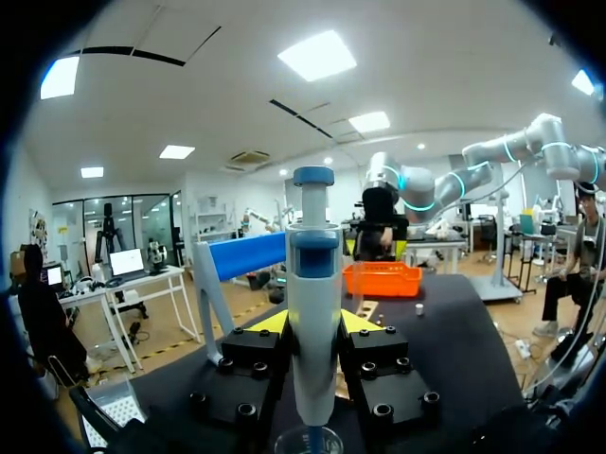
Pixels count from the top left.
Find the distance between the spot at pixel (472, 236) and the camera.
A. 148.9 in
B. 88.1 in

A. 148.9 in

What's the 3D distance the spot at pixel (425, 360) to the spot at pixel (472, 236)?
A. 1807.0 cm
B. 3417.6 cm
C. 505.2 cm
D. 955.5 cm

C. 505.2 cm

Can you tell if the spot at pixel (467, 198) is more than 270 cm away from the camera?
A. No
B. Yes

B. Yes

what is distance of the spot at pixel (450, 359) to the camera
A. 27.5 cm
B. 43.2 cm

A. 27.5 cm

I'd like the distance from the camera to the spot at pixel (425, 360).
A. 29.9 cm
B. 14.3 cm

A. 29.9 cm

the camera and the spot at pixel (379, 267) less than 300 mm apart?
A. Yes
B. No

B. No

